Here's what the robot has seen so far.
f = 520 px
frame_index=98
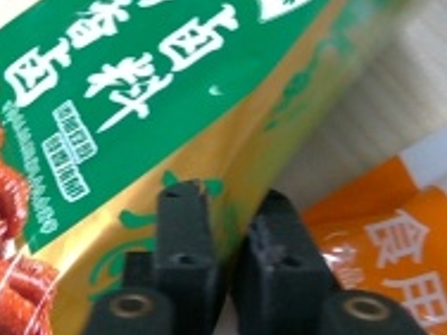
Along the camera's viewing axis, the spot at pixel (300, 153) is 0.16 metres out.
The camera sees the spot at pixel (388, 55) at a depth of 0.16 metres.
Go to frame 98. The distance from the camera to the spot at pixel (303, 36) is 0.11 metres.
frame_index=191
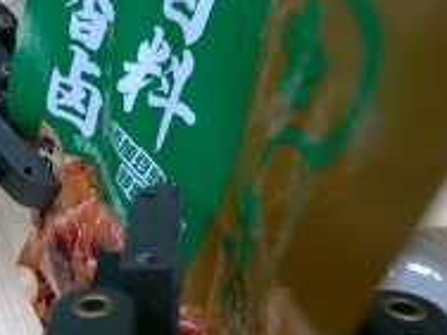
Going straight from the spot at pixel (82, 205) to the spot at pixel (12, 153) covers 0.03 metres.
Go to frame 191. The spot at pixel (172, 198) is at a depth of 0.09 metres.
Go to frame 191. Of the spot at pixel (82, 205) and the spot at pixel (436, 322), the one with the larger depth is the spot at pixel (82, 205).
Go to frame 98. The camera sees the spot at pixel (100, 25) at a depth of 0.17 metres.
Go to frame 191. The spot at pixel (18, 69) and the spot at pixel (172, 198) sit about 0.11 metres from each other.
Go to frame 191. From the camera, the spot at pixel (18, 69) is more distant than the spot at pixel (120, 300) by 0.11 metres.
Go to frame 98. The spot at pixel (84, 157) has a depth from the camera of 0.14 metres.
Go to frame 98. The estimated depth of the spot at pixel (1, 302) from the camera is 0.13 metres.
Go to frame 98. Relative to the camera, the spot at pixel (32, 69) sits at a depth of 0.17 metres.
